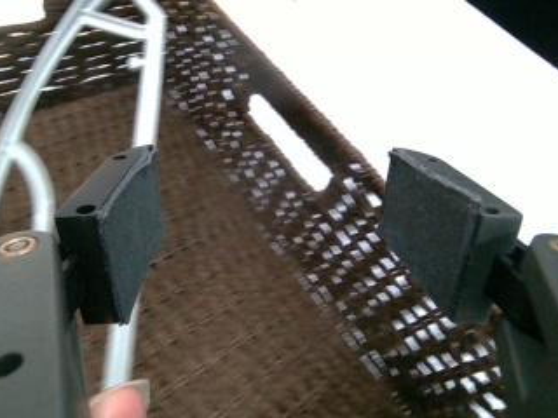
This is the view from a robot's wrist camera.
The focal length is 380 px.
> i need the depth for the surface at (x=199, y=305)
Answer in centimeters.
24.9 cm.
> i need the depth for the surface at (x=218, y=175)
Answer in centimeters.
31.2 cm.
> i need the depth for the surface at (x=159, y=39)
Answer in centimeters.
32.1 cm.
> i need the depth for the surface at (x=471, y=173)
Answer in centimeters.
40.2 cm.
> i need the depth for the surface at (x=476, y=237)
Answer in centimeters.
8.2 cm.
